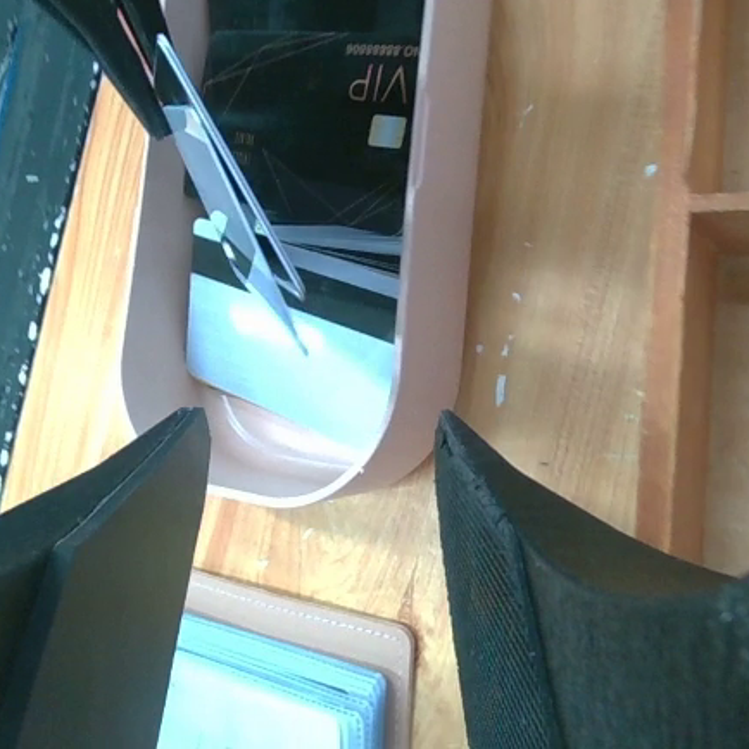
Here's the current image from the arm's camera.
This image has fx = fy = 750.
Operator: Please tell me the depth of the card holder at (290,689) as seen from the camera.
1) 0.051 metres 2) 0.025 metres 3) 0.104 metres 4) 0.215 metres
Robot: 4) 0.215 metres
Operator: Looking at the image, how far left or right of the fingertips is the card holder at (290,689) in m?
Robot: 0.009 metres to the left
